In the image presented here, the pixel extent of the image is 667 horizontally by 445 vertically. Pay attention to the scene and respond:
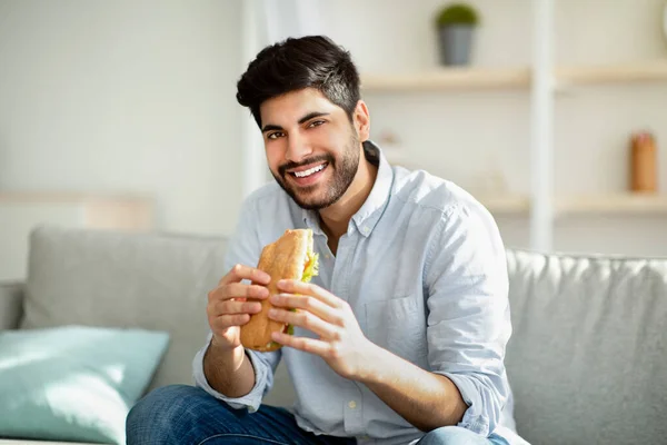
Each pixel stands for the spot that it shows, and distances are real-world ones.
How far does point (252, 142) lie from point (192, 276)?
157 centimetres

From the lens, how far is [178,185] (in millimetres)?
4375

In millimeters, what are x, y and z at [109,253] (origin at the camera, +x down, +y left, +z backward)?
(86, 627, -2398)

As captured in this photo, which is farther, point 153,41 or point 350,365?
point 153,41

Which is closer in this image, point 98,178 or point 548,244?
point 548,244

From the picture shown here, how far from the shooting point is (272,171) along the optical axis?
1789 mm

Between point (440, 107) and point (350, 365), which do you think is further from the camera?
point (440, 107)

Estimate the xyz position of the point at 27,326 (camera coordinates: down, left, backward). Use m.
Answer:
(0.29, 0.86, -2.39)

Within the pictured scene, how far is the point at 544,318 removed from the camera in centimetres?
197

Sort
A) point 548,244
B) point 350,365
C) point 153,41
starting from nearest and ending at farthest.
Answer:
point 350,365, point 548,244, point 153,41

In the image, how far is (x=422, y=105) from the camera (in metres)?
4.18

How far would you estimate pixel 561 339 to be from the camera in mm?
1943

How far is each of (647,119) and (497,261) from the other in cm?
264

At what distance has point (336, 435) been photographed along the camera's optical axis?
5.70 ft

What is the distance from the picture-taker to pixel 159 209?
439 cm

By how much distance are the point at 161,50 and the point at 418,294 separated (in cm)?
306

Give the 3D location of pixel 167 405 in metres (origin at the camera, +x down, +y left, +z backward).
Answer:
(0.33, 0.30, -1.56)

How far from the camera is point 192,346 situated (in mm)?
2244

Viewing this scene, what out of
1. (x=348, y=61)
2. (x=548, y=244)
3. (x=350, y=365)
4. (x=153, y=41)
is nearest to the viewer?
(x=350, y=365)

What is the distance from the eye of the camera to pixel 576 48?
402 centimetres

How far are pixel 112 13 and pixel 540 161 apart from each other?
91.5 inches

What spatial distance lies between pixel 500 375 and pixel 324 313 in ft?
1.40

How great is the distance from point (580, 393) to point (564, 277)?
27cm
